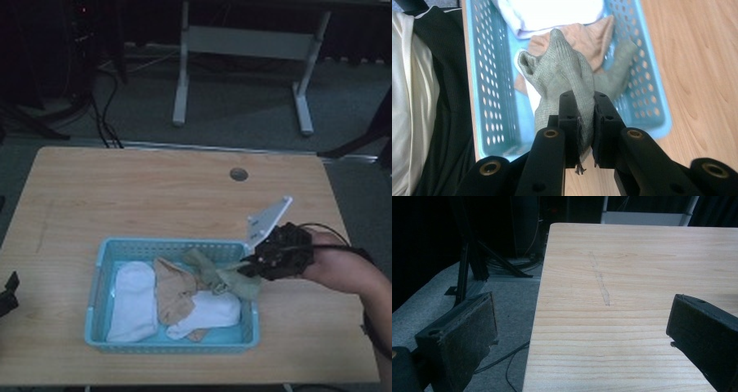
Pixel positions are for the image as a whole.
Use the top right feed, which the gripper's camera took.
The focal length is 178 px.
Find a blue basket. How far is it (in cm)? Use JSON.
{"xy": [486, 101], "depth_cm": 20.7}
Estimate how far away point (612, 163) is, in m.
0.082
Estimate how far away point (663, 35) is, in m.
0.308
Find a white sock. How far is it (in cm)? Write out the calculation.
Position in the image: (547, 12)
Endpoints: (505, 19), (597, 19)
Size in pixels = 597 - 505 = 92 px
Actual size ~ 14.8 cm
Depth = focal length * actual size / size in pixels = 178 * 14.8 / 92 = 28.6 cm
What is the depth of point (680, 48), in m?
0.306
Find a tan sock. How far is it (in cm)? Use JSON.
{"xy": [592, 32], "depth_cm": 28.6}
